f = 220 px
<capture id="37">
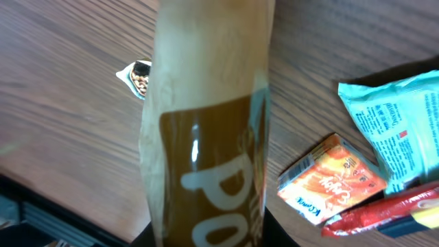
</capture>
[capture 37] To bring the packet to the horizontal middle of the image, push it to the left.
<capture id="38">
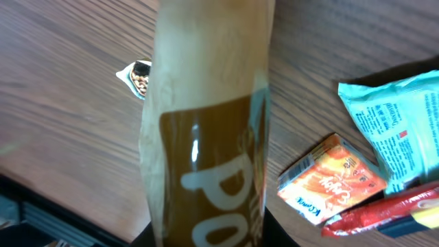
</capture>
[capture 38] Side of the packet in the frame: right.
